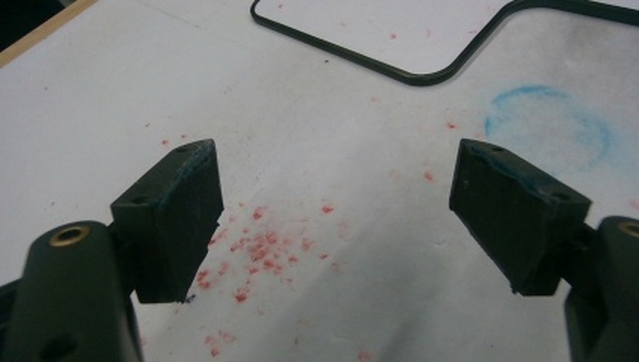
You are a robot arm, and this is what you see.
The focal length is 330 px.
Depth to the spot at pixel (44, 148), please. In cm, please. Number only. 21.3
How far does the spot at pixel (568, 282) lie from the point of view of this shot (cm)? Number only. 7.2
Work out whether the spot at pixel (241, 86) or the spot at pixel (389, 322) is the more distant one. spot at pixel (241, 86)
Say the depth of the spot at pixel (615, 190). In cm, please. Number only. 11.8
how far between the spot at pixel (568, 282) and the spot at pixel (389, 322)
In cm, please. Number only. 5.8
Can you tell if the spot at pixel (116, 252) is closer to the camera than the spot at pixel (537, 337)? Yep.
